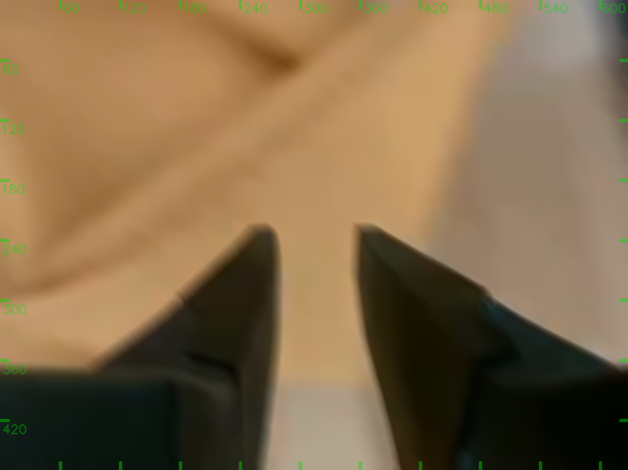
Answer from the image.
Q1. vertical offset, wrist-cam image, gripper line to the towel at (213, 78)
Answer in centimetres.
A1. 1.6 cm up

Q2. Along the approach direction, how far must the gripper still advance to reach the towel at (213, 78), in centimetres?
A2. 10.9 cm

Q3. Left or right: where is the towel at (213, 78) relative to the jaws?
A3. left

